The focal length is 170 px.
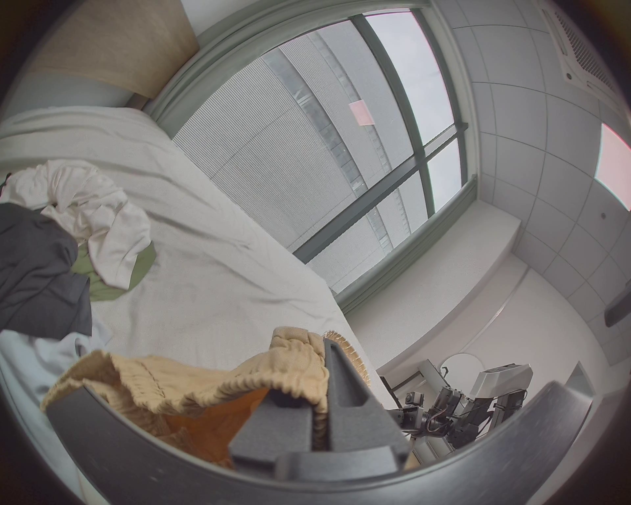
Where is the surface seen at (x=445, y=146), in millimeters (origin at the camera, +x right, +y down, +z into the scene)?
(1419, -1148, 1362)

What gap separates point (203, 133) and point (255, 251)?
842 millimetres

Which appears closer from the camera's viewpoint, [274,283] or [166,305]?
[166,305]

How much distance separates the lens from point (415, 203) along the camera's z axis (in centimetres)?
169.6

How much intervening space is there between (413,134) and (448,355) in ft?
8.690

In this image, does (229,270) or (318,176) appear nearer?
(229,270)

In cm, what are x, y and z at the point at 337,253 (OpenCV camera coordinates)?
(22.8, 1.3, 165.4)

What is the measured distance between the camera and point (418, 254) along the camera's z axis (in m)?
1.947

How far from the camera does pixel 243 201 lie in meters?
1.145

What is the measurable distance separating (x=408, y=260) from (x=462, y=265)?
0.688 meters

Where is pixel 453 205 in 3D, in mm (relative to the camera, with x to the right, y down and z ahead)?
(1799, -603, 1765)

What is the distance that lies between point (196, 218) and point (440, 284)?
89.62 inches

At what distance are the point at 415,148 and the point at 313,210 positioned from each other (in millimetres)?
1219

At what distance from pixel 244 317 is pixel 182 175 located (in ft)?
2.165

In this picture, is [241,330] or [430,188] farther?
[430,188]

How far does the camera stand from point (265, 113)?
89.2cm

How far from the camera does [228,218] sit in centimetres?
75.5

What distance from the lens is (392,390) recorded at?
5.578ft

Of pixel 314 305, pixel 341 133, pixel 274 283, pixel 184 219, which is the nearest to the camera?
pixel 184 219

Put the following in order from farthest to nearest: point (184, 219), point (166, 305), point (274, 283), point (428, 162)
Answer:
point (428, 162) → point (274, 283) → point (184, 219) → point (166, 305)

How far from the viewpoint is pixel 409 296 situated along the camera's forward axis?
1824 millimetres

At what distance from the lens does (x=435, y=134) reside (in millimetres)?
1376

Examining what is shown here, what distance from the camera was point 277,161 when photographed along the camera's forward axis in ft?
3.610
